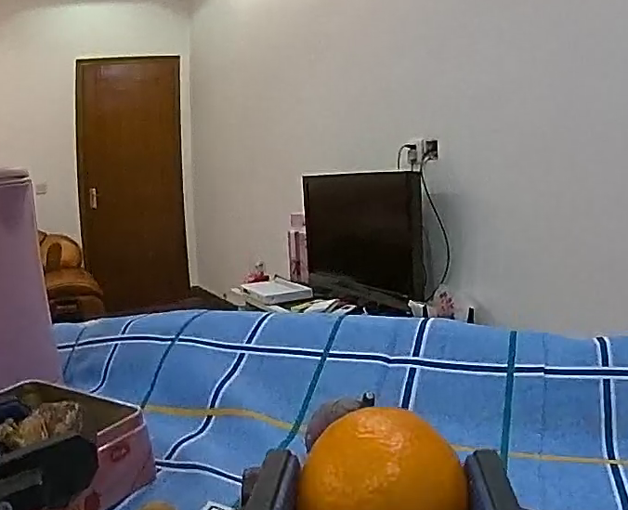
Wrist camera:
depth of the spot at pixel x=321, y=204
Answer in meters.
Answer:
2.389 m
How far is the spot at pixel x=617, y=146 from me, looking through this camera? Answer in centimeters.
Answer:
131.0 cm
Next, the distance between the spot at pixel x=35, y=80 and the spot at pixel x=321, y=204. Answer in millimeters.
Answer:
3039 mm
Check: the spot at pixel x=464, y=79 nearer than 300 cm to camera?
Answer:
yes
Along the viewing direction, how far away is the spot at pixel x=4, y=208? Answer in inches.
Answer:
18.5 in
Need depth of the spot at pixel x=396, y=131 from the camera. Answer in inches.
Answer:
84.5 in
